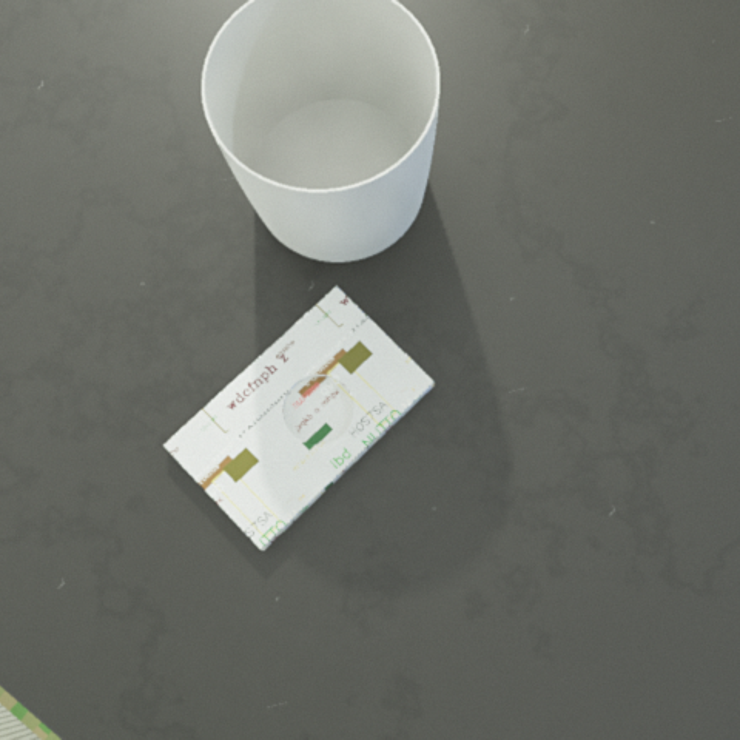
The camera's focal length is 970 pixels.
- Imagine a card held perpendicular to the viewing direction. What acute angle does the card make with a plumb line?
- 76°
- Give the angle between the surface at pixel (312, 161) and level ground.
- 0°
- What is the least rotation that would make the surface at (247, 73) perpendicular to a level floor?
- 3°
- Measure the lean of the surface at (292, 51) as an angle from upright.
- 3°
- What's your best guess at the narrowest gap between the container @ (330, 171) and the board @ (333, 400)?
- 0.7 inches
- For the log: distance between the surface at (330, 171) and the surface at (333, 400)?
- 5.3 inches
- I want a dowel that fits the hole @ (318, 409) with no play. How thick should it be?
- 1.5 inches
